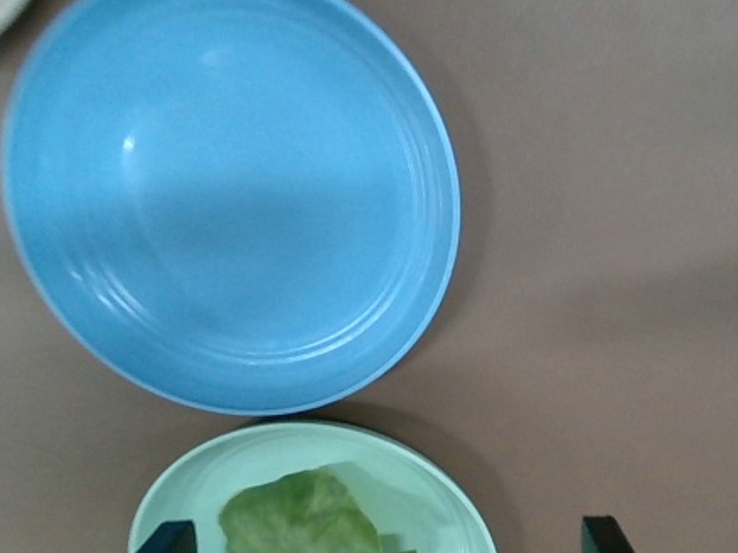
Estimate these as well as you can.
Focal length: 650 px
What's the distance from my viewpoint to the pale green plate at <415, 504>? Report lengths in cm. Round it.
34 centimetres.
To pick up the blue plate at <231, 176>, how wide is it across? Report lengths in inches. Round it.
8 inches.
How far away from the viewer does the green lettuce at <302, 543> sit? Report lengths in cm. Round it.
33 centimetres.
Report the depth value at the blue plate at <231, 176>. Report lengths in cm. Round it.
30 centimetres.
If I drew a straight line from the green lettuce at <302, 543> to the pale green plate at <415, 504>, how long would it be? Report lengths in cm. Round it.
6 centimetres.
